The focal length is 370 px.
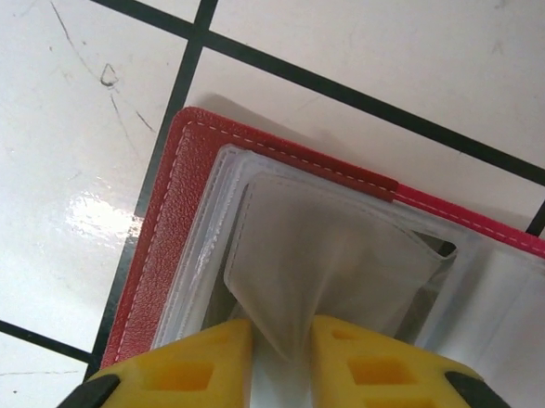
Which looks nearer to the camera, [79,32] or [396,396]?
[396,396]

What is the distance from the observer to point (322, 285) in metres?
0.089

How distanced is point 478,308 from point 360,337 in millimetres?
40

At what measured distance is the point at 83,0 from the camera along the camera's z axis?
0.289 ft

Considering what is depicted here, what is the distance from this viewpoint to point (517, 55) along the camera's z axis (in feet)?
0.285

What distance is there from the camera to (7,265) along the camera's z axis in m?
0.106

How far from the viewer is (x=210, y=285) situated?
0.304ft

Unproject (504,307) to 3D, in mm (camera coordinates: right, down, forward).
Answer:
(61, 27, 96)

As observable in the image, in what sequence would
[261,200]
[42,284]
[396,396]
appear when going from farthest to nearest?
[42,284], [261,200], [396,396]

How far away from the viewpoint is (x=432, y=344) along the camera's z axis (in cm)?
9.8

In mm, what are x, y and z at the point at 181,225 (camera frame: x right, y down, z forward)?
(-23, 6, 94)

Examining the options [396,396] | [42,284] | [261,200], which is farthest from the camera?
[42,284]

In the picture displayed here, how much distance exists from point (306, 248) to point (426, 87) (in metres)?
0.049

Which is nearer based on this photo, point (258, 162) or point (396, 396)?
point (396, 396)

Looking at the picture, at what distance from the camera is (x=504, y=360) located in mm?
99

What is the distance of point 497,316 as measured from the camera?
0.316 ft

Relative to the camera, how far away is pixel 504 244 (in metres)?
0.093

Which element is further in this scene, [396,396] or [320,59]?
[320,59]

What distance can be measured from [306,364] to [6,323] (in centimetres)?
9.2

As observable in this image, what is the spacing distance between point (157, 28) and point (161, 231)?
51 millimetres

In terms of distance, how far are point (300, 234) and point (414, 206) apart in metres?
0.029

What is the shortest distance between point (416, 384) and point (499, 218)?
0.188 feet

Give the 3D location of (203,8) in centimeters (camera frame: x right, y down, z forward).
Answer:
(-1.7, -4.7, 8.7)
